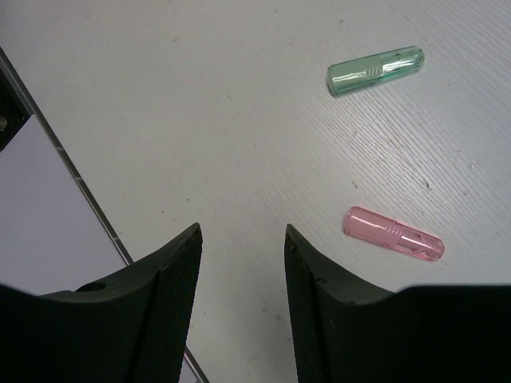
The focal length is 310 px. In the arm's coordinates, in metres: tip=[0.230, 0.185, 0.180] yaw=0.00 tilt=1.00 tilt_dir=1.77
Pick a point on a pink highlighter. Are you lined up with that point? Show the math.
Pink highlighter: at (366, 225)
Where the gripper would land if lowered vertically: (300, 227)
Gap right in the image ≈ 0.062 m
Gap up in the image ≈ 0.002 m
Image right, in the arm's axes = (cos(yaw), sin(yaw)) = (cos(0.00), sin(0.00)) = (1.000, 0.000)
Image up, in the arm's axes = (-sin(yaw), cos(yaw)) = (0.000, 1.000)
Move = gap right × image right + gap up × image up = 0.062 × (1.000, 0.000) + 0.002 × (0.000, 1.000) = (0.062, 0.002) m
New position = tip + move = (0.230, 0.185) + (0.062, 0.002) = (0.292, 0.187) m
Length of the move = √(0.062² + 0.002²) = 0.062 m
Lined up (within 0.02 m)? 0.062 ≥ 0.02, so no
